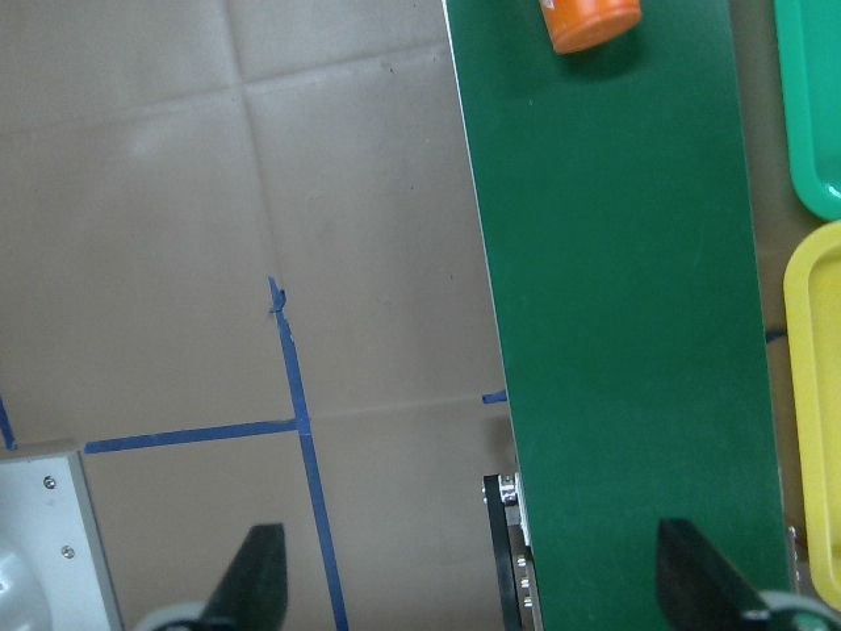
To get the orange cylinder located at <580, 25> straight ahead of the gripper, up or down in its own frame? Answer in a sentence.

The gripper should go up.

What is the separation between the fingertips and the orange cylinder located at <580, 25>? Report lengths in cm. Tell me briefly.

approx 26.0 centimetres

